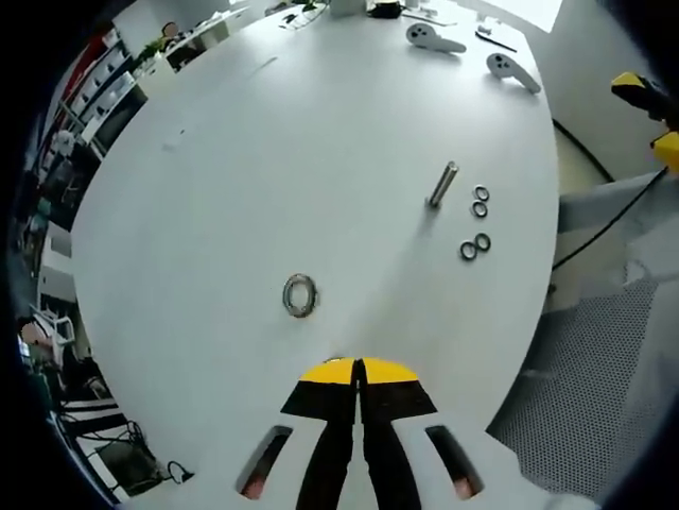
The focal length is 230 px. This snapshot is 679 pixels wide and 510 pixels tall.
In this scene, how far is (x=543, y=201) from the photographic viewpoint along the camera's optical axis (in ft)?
0.641

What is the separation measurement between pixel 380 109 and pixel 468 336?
270 mm

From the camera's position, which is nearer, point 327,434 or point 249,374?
point 327,434

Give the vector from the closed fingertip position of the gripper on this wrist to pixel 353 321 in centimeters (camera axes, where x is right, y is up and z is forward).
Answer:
(0.2, 0.0, 5.2)

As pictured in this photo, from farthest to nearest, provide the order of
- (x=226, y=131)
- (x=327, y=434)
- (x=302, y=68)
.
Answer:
(x=302, y=68) > (x=226, y=131) > (x=327, y=434)

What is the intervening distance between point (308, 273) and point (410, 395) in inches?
5.45

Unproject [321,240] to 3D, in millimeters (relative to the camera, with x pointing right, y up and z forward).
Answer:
(-29, 16, 195)

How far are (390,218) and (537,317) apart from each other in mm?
181

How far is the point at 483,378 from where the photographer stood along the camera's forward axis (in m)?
0.156

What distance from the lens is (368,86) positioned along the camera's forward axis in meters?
0.253

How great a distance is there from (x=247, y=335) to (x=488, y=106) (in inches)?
16.95

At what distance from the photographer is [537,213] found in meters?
0.192

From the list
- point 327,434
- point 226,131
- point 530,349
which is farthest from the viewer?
point 226,131

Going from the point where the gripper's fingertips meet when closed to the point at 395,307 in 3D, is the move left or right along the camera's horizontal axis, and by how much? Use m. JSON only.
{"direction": "right", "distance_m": 0.035}

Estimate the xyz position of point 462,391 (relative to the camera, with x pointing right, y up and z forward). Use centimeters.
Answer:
(9.3, -11.5, 15.4)

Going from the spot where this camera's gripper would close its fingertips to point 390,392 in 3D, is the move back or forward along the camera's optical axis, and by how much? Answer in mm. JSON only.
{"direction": "back", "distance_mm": 53}

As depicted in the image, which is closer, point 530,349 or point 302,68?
point 530,349

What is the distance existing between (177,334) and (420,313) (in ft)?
0.818

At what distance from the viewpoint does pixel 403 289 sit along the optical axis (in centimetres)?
18.1

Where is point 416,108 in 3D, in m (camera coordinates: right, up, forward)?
(0.079, 0.193, 0.235)

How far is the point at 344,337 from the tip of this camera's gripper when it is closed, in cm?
5.1

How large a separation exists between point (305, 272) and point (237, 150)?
18.8 centimetres

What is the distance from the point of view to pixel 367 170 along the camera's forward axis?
0.211 metres

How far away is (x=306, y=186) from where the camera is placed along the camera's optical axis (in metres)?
0.210

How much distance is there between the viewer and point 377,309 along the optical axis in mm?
177

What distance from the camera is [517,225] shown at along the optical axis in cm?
18.9

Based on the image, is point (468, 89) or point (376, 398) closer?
point (376, 398)
